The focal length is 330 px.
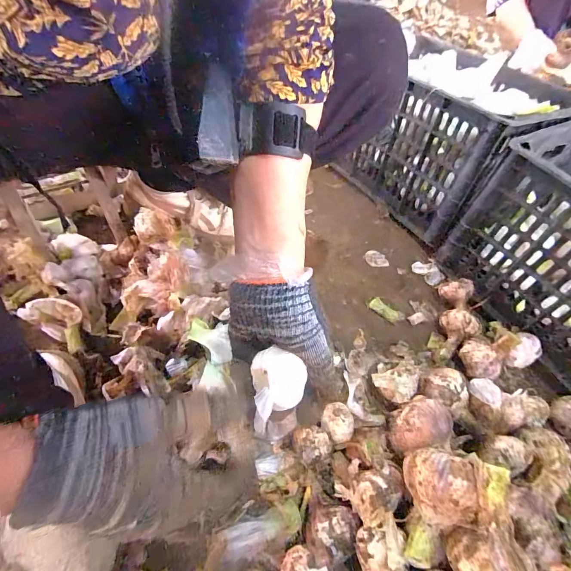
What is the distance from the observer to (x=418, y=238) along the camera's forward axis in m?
0.605

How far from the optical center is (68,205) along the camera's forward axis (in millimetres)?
588

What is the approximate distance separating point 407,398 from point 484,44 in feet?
5.487

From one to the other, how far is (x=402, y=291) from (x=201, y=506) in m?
0.438

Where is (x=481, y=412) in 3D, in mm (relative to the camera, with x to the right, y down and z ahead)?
(232, 150, 394)

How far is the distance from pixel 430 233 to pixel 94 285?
0.546 meters

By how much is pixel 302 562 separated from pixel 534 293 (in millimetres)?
450

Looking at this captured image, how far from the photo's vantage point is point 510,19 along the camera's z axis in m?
0.966

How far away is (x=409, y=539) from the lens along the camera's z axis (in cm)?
28.2

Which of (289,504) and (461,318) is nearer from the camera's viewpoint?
(289,504)

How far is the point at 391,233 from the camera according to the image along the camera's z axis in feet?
2.018

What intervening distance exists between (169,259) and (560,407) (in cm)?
56.0

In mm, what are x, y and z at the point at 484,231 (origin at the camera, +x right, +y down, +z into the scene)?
(298, -81, 498)

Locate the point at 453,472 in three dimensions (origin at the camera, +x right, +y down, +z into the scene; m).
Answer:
(0.141, 0.157, 0.279)

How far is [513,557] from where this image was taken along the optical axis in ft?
0.798

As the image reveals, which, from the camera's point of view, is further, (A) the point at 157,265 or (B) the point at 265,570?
(A) the point at 157,265

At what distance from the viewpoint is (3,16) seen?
0.492 ft

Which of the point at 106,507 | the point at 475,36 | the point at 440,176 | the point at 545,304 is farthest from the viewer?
the point at 475,36

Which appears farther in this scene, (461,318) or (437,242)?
(437,242)

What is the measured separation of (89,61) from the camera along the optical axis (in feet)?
0.606

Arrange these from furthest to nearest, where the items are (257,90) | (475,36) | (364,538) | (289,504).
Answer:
(475,36), (289,504), (364,538), (257,90)

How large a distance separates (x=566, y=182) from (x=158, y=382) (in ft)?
1.753

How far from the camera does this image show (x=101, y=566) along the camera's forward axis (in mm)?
285
